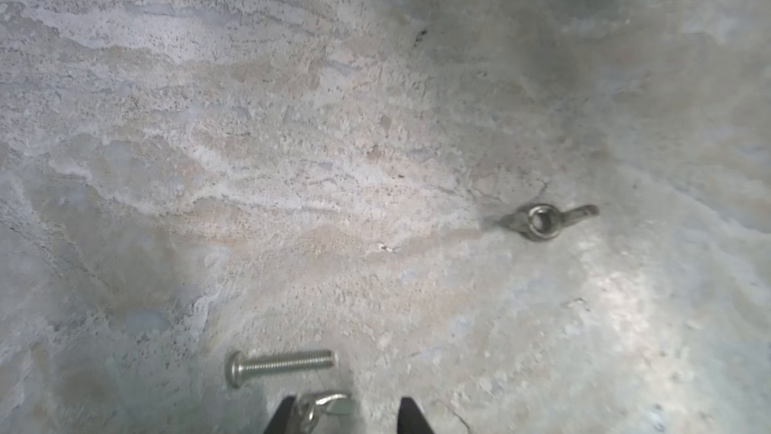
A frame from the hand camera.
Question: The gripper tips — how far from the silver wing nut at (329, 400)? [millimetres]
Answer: around 33mm

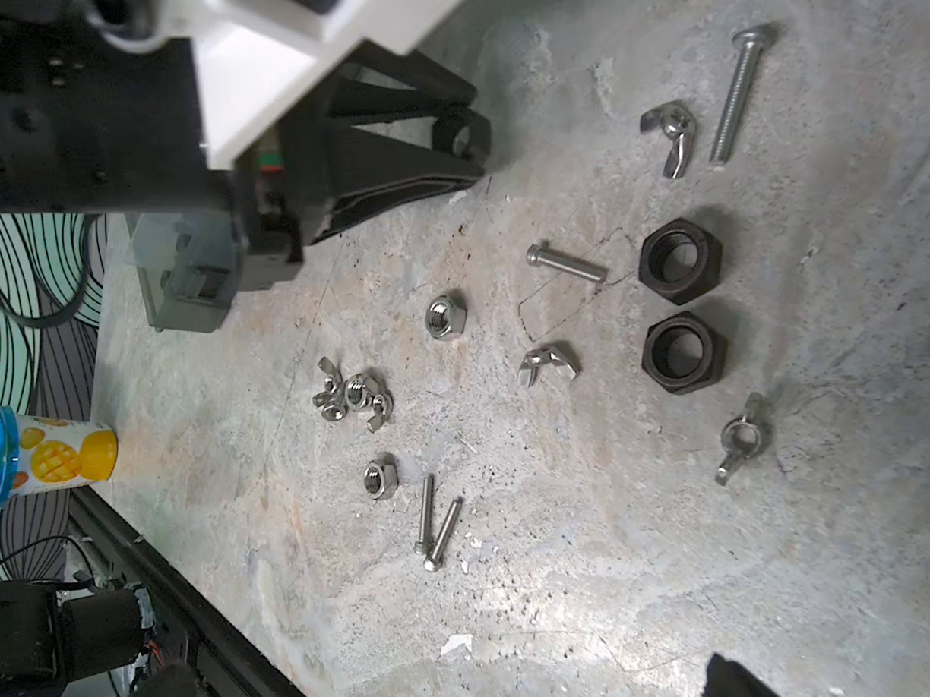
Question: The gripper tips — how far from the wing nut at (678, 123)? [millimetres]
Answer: around 188mm

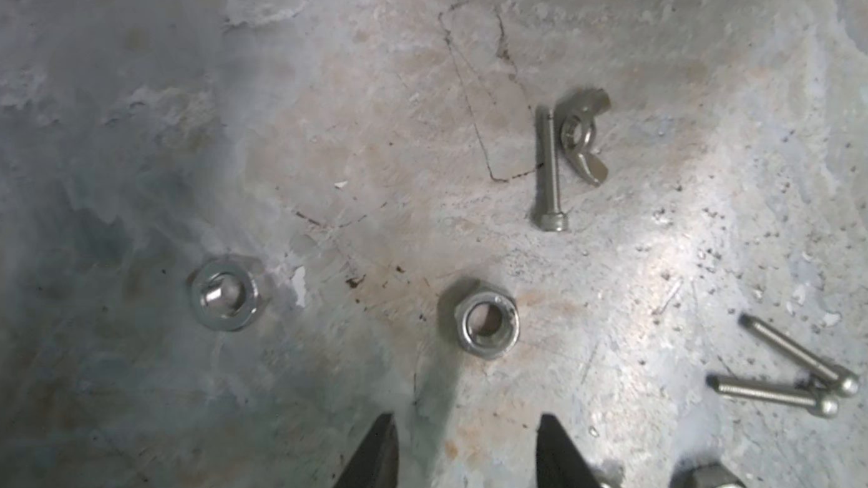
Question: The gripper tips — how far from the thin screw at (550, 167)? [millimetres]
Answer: around 72mm

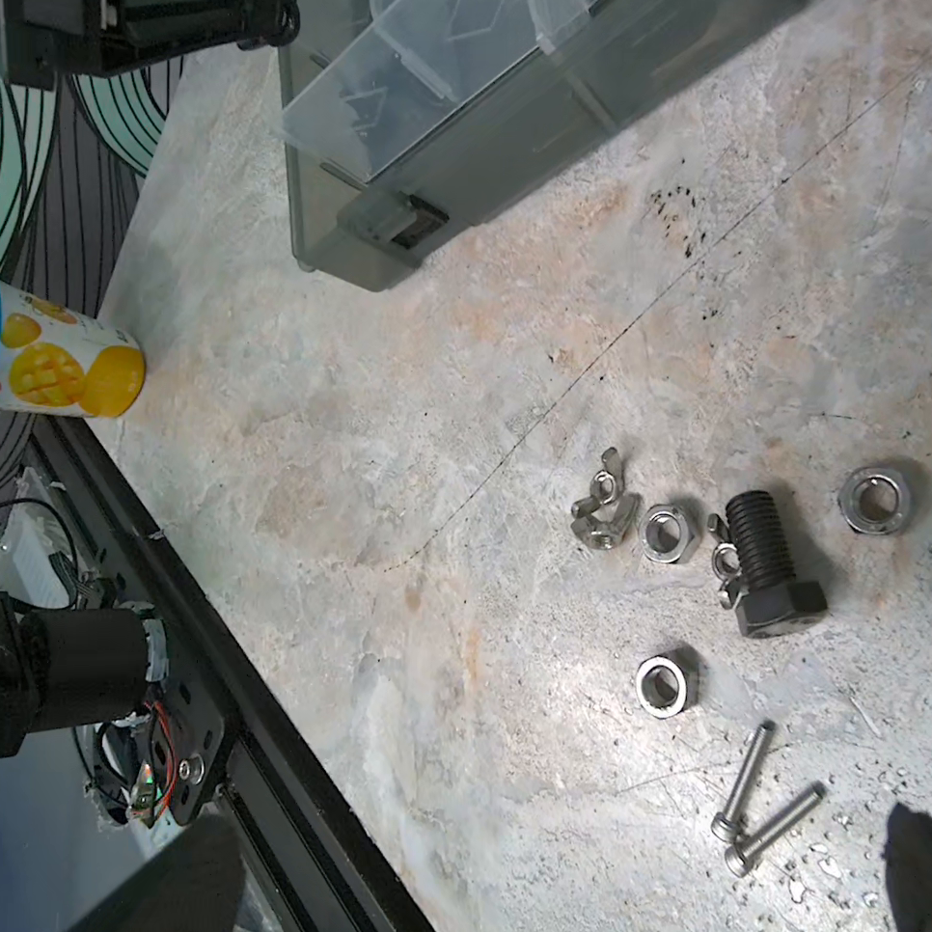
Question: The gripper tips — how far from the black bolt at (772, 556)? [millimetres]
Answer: around 128mm

